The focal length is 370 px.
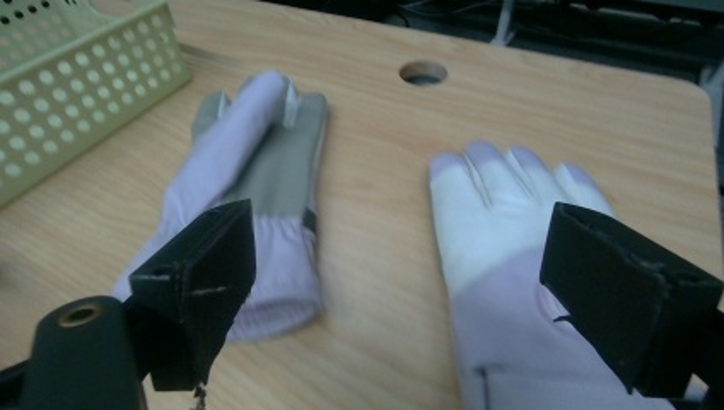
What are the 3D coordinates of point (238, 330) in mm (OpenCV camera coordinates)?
(-70, 72, 210)

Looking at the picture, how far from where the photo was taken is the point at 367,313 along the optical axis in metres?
0.220

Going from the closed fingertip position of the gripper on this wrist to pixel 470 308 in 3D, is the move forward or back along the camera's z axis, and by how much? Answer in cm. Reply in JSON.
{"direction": "forward", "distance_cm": 7.3}

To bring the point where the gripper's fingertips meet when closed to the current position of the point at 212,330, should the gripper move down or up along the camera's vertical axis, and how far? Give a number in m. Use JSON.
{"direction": "down", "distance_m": 0.018}

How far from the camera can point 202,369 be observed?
0.068 m

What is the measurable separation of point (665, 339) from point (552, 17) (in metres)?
1.975

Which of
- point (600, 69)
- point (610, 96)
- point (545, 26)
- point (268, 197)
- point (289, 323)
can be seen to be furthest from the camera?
point (545, 26)

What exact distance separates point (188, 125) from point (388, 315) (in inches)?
10.20

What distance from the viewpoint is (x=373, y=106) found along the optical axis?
351mm

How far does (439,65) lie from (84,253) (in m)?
0.357

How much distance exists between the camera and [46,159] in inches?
11.85

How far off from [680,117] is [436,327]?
0.296m

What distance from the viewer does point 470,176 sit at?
9.57 inches

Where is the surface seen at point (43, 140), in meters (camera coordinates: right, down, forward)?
(-0.253, -0.051, 0.293)

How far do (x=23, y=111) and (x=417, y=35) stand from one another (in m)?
0.381

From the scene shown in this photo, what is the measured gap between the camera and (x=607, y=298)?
7.3 centimetres

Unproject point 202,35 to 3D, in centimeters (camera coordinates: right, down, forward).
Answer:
(-19.8, -21.1, 46.0)

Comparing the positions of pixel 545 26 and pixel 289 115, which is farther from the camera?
pixel 545 26

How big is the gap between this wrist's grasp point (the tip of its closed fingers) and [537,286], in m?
0.106

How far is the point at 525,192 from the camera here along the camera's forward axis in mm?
223

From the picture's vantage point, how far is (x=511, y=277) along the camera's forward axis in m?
0.185

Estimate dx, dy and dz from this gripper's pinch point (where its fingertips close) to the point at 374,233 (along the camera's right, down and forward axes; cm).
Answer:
(0.0, 1.3, 14.5)

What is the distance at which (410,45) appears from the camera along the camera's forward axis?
0.422 meters

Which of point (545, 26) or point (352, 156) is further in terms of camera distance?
point (545, 26)

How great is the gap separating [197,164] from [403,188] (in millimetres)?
147

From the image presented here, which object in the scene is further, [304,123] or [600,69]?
[600,69]

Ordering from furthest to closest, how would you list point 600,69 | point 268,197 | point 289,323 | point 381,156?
point 600,69 > point 381,156 > point 268,197 > point 289,323
